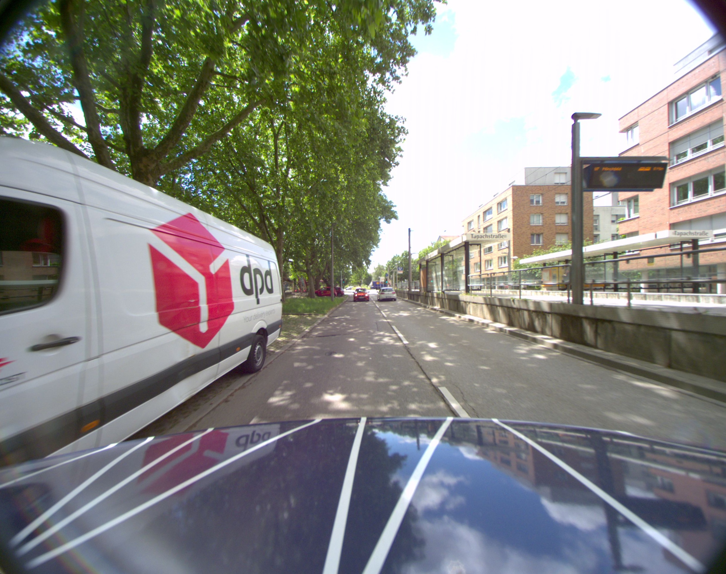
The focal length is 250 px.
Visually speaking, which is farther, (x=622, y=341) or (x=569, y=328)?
(x=569, y=328)

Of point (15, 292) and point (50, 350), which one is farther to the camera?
point (15, 292)

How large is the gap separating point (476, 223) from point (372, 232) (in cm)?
2883

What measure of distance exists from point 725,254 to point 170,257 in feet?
84.5

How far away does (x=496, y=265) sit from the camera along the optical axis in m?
39.9

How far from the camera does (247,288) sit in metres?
4.36

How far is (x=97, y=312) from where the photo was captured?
1890 millimetres

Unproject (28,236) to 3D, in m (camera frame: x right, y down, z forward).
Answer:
(-2.03, -0.32, 1.54)

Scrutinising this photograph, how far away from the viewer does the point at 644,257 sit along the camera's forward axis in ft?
62.1

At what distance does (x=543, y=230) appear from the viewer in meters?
35.2

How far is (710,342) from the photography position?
3367mm

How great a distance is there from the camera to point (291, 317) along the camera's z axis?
13.9m

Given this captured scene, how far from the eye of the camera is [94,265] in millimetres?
1908

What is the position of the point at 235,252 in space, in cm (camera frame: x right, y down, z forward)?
(-205, -58, 405)

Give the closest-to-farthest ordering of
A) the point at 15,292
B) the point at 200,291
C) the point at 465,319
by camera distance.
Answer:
1. the point at 15,292
2. the point at 200,291
3. the point at 465,319

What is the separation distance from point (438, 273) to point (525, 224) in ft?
89.1

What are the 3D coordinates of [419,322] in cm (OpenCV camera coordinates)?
(243, 145, 1130)

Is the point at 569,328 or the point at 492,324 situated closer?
the point at 569,328

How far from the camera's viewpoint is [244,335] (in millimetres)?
4154

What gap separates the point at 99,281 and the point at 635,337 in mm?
7055

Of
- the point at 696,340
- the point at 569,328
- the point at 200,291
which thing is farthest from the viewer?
the point at 569,328

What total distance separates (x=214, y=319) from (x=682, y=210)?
26.9 metres

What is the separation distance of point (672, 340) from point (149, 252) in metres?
6.84
